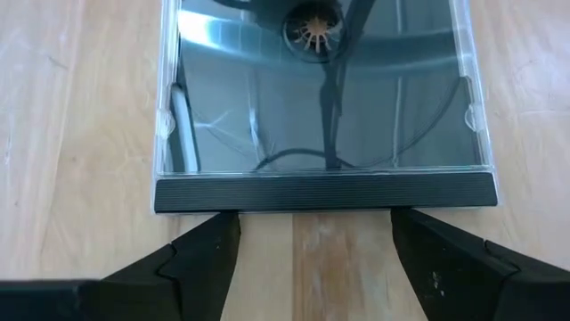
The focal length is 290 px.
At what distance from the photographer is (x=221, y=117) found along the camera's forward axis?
0.129 metres

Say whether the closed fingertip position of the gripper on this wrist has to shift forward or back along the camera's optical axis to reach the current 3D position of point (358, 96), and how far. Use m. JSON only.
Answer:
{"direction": "forward", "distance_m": 0.022}

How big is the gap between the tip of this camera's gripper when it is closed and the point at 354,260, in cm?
2.7

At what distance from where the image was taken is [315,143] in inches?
4.93

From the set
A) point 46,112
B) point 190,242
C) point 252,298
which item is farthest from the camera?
point 46,112

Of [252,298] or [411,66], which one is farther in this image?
[411,66]

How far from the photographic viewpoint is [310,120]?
12.8 centimetres

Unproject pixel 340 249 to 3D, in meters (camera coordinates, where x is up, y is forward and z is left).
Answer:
(-0.035, 0.117, -0.022)

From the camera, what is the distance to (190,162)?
121 mm

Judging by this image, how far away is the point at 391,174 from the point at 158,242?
0.099m

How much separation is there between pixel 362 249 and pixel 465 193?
0.153ft

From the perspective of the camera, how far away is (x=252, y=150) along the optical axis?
0.124 metres

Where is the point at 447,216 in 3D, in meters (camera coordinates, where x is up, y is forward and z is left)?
(-0.022, 0.118, -0.066)

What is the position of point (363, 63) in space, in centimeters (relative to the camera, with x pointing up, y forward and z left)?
(4.7, 13.6, -3.6)

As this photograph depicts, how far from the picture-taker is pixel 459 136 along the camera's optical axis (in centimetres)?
12.6

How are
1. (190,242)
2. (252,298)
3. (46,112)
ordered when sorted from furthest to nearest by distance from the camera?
(46,112) > (252,298) > (190,242)

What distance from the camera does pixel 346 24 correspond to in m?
0.140

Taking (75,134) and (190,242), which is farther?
(75,134)

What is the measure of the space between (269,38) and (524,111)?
0.124 meters

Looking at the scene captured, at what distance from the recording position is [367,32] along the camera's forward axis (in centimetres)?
13.9

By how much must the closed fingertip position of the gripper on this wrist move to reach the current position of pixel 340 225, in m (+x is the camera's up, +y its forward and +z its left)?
(-0.007, 0.013, -0.012)

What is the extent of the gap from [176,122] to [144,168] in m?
0.024

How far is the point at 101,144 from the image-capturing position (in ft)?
0.418

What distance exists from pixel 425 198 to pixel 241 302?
0.082m

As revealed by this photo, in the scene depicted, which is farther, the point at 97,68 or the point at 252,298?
the point at 97,68

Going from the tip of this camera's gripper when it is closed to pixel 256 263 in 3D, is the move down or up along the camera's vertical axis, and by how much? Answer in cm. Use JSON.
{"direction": "down", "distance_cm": 2.0}

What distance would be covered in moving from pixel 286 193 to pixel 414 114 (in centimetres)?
6.8
